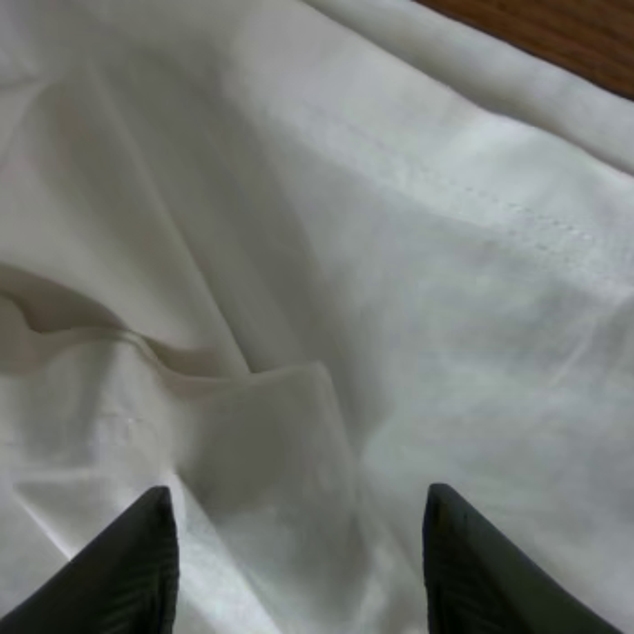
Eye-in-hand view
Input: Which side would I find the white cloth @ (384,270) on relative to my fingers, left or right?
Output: Right.
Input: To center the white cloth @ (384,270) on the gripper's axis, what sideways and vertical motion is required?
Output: Right: 2 centimetres and up: 3 centimetres.
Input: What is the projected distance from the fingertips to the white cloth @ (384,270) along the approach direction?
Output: Approximately 4 centimetres.
